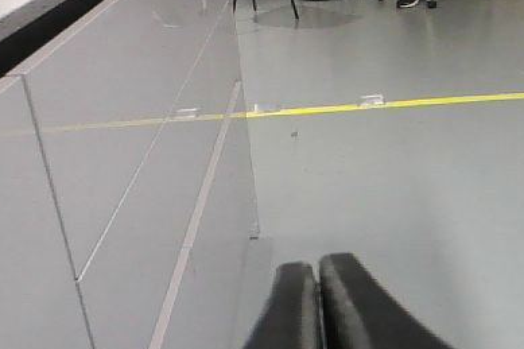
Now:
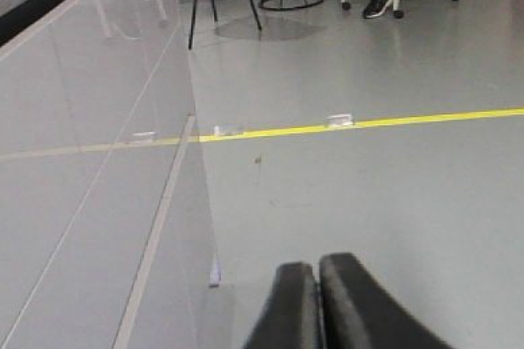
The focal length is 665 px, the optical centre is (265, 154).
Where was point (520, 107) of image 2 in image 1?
out of view
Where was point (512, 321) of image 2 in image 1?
[523, 271]
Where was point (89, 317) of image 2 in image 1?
[169, 211]
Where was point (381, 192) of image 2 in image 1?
[409, 163]
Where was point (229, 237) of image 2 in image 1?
[268, 199]
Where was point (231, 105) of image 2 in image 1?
[269, 86]
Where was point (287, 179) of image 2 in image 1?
[321, 151]
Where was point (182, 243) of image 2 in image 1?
[231, 186]
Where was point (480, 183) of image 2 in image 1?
[502, 157]
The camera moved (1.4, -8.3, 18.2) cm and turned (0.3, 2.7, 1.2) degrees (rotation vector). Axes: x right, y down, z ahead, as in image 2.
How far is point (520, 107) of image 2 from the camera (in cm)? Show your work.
In image 1: out of view, so can't triangulate
Estimated depth ≈ 248.7 cm
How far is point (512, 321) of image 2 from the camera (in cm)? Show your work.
In image 1: (523, 271)
Lens distortion: small
Corrected for the turn = (523, 271) rotated by (-0.3, -2.7, -1.2) degrees = (490, 268)
Shift in y = 268 - 321 = -53 px
Pixels from centre = 268 - 154 = 114 px
Depth = (focal length * move down - pixels from centre * move ahead) / shift = (665 * (-8.3) - 114 * 18.2) / (-53) = (-5519.5 - 2074.8) / (-53) = -7594.3 / (-53) = 143.3 cm
